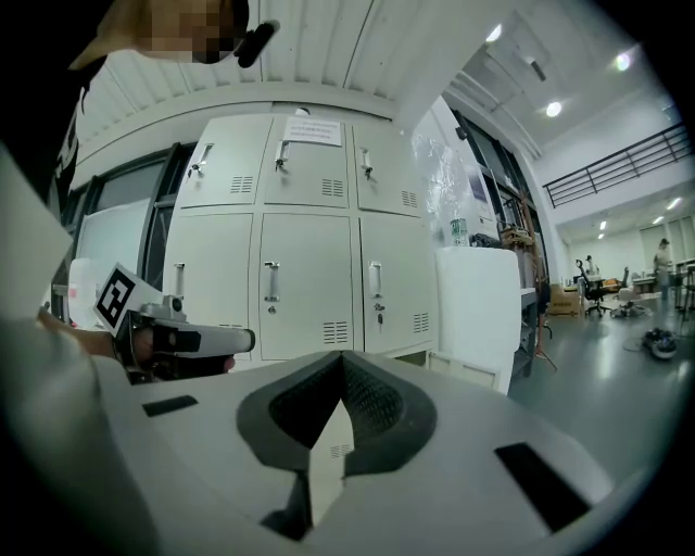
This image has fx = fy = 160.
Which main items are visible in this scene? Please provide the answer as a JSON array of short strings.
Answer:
["lockers", "paper notice", "hand-held gripper device", "black-and-white square marker", "ceiling lights", "railing", "office chair", "cardboard box", "people"]
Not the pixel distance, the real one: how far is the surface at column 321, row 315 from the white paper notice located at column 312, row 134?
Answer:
64.8 centimetres
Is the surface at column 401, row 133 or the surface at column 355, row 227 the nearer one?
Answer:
the surface at column 355, row 227
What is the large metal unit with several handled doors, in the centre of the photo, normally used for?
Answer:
Storing belongings securely
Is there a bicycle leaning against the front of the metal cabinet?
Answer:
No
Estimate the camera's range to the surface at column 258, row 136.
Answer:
44.9 centimetres
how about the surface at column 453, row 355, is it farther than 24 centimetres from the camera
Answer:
yes
